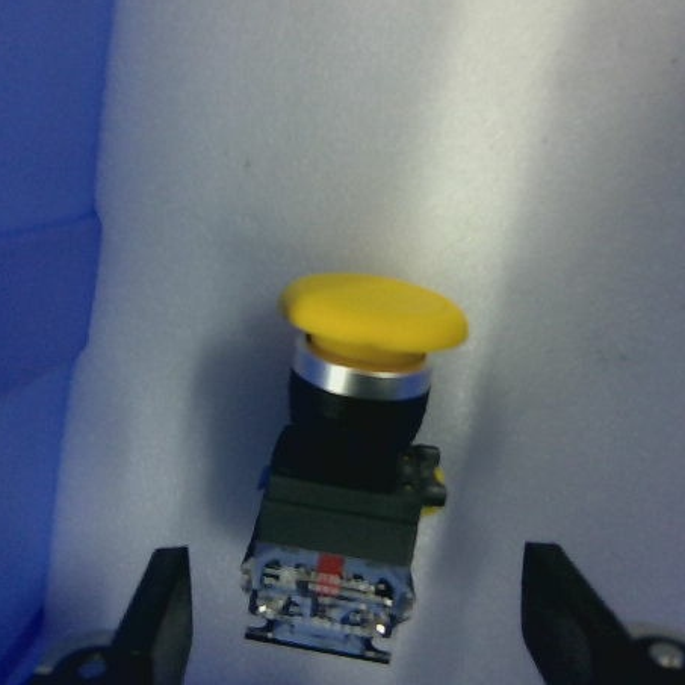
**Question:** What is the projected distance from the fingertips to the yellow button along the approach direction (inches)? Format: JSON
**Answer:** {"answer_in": 0.4}

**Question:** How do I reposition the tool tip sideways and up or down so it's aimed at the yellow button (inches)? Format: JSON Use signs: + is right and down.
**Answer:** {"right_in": 0.3, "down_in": -2.2}

